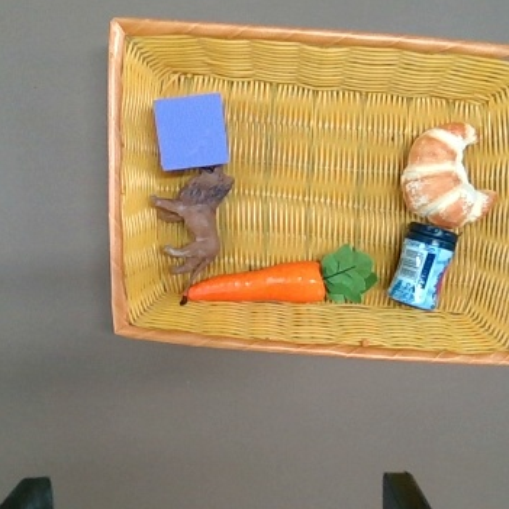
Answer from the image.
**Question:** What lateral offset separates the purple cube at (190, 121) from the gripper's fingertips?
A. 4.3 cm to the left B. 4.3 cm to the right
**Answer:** A

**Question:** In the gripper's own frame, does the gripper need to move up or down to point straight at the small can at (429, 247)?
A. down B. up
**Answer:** B

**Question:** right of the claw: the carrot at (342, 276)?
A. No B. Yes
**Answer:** B

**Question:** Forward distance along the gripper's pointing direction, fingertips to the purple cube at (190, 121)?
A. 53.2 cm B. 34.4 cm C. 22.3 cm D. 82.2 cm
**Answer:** B

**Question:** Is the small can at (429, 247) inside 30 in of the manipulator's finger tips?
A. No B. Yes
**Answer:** B

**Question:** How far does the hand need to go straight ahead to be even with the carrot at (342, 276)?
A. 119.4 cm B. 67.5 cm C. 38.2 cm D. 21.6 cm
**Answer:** C

